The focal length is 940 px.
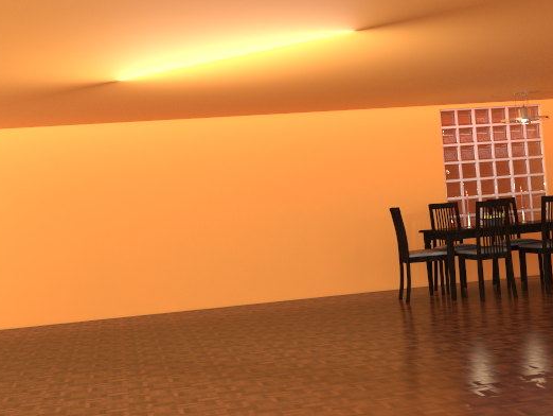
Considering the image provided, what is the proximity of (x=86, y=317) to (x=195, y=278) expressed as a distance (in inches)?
40.2

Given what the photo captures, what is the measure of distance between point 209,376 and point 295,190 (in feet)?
13.0

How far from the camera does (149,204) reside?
8.67 m

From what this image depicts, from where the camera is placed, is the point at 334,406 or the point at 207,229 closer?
the point at 334,406

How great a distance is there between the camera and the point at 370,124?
903cm

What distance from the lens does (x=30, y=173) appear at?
8.51m

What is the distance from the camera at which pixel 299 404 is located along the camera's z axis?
4.19 m

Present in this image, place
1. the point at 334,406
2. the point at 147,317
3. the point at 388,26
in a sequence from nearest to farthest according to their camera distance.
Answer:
the point at 334,406, the point at 388,26, the point at 147,317

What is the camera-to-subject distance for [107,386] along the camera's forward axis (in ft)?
16.7

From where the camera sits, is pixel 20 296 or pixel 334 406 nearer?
pixel 334 406

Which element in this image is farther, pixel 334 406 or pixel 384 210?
pixel 384 210

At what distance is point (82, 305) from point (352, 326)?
297 centimetres

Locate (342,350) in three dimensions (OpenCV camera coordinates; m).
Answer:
(0.39, 0.85, 5.59)

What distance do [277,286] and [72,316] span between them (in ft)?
6.10

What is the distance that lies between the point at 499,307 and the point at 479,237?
0.71m

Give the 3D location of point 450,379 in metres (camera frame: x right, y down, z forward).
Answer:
(0.83, 0.81, 4.45)

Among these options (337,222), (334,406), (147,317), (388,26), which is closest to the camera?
(334,406)

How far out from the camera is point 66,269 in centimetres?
855

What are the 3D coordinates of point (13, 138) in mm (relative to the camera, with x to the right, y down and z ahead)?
(-2324, -618, 8486)

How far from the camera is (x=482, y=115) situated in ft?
30.3

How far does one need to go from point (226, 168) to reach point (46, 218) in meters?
1.66

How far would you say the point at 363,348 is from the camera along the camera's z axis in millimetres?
5605

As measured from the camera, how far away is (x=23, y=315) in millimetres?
8484
